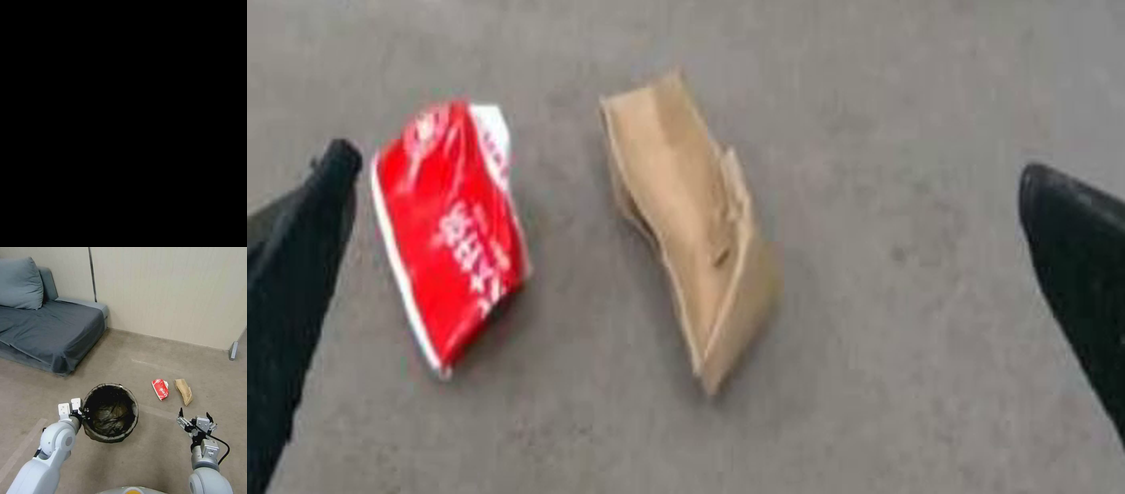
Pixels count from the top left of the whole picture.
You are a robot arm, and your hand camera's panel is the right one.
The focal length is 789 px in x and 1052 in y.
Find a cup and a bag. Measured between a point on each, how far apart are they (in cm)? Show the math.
Cup: at (449, 231), depth ~ 50.4 cm
Bag: at (687, 228), depth ~ 52.2 cm
Gap in the image plane ~ 15.4 cm
Depth gap = 52.2 - 50.4 = 1.8 cm
Straight-line distance = sqrt(gap in the image plane**2 + depth gap**2) = sqrt(15.4**2 + 1.8**2) = 15.5 cm
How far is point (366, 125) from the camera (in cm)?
62.5
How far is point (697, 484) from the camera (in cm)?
44.6
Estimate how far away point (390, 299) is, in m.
0.515
